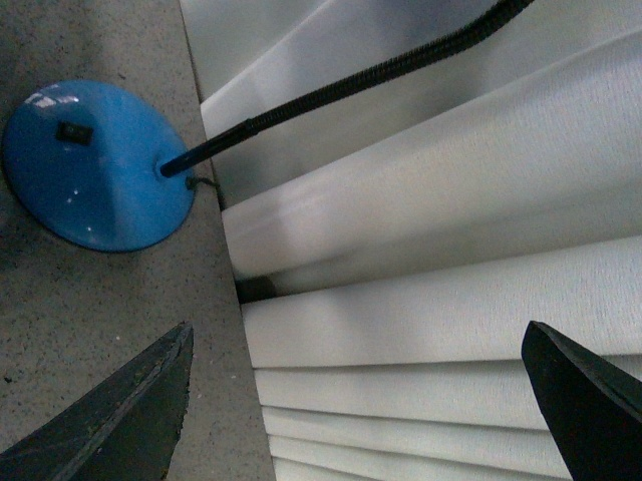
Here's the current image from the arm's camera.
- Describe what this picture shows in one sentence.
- A round, glossy blue base with a black flexible neck sits on a speckled grey surface beside pale, ridged folds that look like a curtain or blind, with dark gripper fingers at the lower edges.
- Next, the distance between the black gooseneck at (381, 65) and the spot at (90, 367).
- Approx. 27.5cm.
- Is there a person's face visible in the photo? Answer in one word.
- No
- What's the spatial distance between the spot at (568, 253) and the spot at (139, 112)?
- Approx. 33.1cm.
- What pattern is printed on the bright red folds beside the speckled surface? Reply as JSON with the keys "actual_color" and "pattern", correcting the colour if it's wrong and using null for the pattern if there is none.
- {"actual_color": "off-white", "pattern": null}
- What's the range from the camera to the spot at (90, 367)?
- Approx. 28.1cm.
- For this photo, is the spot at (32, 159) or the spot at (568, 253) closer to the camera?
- The spot at (568, 253).
